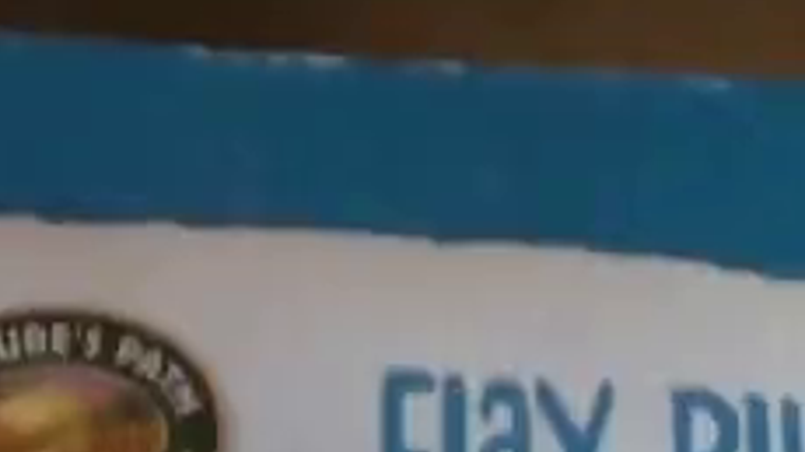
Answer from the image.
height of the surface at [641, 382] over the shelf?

8.0 inches

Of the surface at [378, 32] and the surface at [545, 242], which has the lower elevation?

the surface at [378, 32]

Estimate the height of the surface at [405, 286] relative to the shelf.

8.0 inches

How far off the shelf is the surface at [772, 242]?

8.0 inches

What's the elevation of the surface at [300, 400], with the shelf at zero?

8.0 inches

